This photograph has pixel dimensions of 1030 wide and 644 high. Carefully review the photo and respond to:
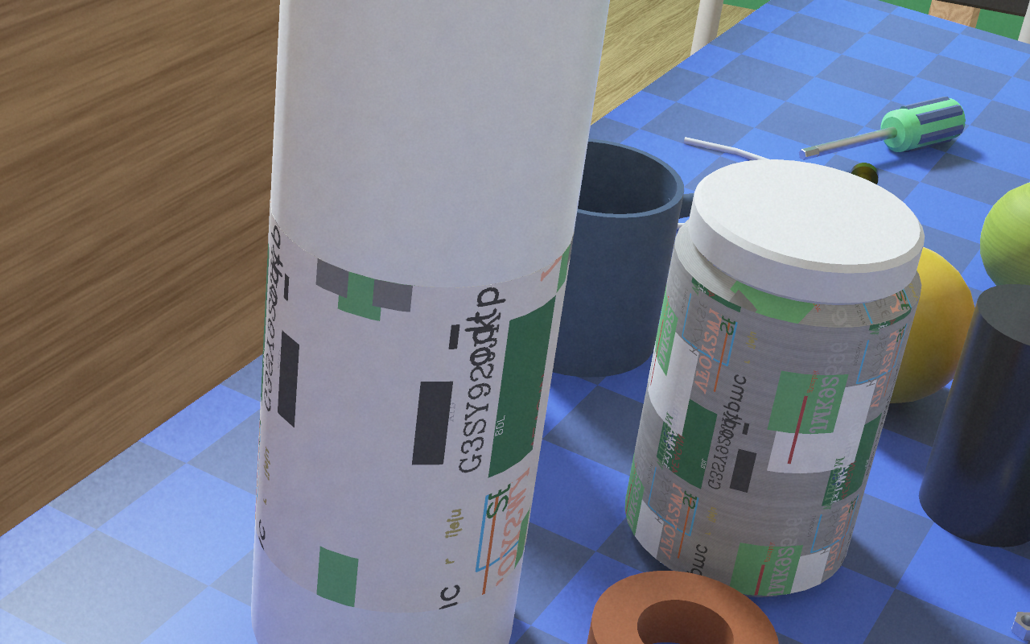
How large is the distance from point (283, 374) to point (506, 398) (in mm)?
65

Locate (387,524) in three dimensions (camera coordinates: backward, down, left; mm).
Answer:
(-489, 59, 37)

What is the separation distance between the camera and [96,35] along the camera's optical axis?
95.9 cm

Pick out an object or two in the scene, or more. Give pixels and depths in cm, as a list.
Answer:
- jar (772, 373): 54.0 cm

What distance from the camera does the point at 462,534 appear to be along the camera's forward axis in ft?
1.634

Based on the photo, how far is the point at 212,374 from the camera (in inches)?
47.40

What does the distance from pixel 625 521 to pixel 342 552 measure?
157 mm

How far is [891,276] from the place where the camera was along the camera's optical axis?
532 millimetres

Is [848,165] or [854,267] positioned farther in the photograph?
[848,165]

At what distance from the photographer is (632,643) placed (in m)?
0.539

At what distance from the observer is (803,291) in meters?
0.527

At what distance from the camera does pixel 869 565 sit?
61.9 centimetres

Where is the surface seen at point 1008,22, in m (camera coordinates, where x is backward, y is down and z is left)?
(-3.735, -0.669, -1.102)

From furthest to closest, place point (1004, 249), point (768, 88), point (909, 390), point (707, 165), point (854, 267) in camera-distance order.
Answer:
point (768, 88)
point (707, 165)
point (1004, 249)
point (909, 390)
point (854, 267)

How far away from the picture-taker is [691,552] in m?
0.585

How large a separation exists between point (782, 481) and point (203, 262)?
661 mm

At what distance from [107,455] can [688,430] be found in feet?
2.124

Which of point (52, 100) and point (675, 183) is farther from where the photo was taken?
point (52, 100)
